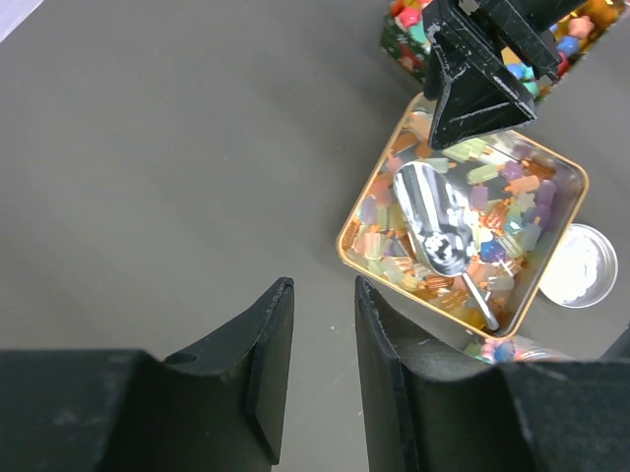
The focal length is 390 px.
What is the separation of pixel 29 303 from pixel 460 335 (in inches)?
17.94

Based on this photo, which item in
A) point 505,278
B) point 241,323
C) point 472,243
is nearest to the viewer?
point 241,323

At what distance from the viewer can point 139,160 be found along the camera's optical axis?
1.341 ft

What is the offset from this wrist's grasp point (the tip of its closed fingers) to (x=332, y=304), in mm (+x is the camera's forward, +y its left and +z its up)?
(254, -12, -52)

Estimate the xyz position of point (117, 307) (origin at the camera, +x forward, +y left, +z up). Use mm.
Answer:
(403, 214, -75)

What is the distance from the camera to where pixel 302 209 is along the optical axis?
40.7 centimetres

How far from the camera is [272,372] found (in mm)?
87

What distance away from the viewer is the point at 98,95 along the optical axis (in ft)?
1.349

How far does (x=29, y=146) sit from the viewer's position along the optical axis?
0.409 m

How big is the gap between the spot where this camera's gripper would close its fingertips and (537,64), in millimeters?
194

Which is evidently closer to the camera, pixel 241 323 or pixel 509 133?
pixel 241 323

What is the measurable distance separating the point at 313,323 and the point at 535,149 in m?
0.278

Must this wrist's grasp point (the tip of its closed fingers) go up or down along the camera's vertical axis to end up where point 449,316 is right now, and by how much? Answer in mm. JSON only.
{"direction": "down", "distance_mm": 55}

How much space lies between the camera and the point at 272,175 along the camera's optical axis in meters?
0.408

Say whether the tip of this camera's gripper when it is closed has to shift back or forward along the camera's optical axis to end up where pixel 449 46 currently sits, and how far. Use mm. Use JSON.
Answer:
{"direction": "forward", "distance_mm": 68}

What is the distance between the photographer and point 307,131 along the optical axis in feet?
1.345

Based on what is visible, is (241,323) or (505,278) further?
(505,278)

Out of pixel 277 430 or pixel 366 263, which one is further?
pixel 366 263

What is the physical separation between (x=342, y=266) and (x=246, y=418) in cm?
34.5

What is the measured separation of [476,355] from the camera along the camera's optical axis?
379mm

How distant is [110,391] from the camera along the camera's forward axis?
0.032 m

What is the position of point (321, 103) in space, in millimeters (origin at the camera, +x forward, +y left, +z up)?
(411, -1, 142)

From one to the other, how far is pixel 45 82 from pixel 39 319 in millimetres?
255

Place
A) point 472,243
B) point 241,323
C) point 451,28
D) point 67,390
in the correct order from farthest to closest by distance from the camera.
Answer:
1. point 472,243
2. point 451,28
3. point 241,323
4. point 67,390

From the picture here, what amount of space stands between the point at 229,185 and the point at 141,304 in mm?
157

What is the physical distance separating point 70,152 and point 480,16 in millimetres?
410

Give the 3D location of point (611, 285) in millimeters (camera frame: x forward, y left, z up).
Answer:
(395, -304, -51)
